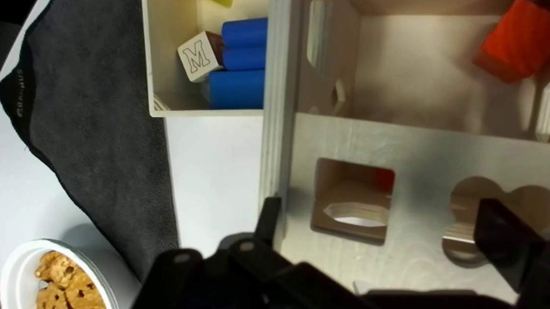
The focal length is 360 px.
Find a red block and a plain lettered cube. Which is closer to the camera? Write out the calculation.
Red block: pixel (530, 31), depth ≈ 19.5 cm
Plain lettered cube: pixel (199, 51), depth ≈ 28.6 cm
Compare the depths: 19.5 < 28.6
Closer: red block
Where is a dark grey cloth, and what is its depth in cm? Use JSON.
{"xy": [96, 134], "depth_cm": 36.9}
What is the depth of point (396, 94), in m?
0.271
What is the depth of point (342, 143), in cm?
15.5
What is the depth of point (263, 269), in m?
0.101
